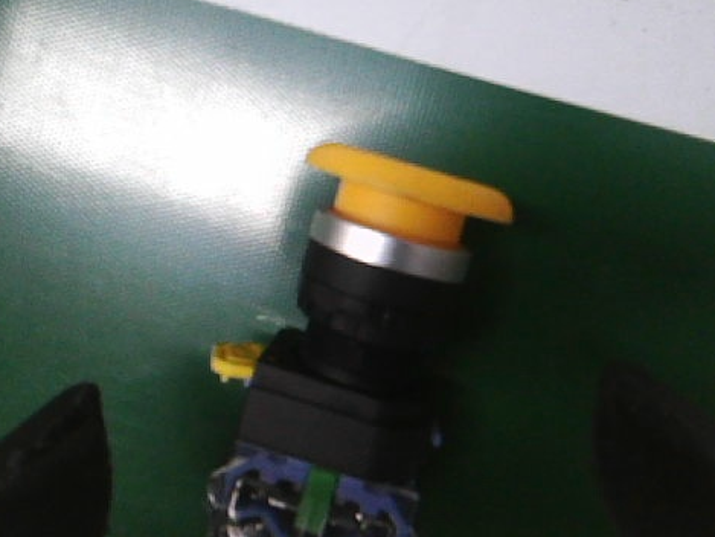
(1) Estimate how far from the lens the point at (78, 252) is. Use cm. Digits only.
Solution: 16.1
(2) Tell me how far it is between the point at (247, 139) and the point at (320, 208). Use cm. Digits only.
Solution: 2.1
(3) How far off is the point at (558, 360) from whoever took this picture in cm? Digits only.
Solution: 15.8
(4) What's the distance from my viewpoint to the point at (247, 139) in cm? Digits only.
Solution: 15.8
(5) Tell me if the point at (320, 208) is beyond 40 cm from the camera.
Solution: Nope.
